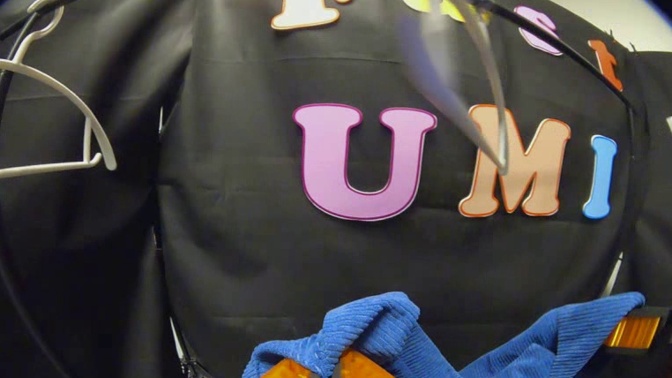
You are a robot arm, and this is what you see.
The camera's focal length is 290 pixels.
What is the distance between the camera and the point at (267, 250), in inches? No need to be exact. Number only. 24
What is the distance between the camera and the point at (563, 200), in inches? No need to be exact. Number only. 23
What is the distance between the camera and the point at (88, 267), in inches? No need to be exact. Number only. 14
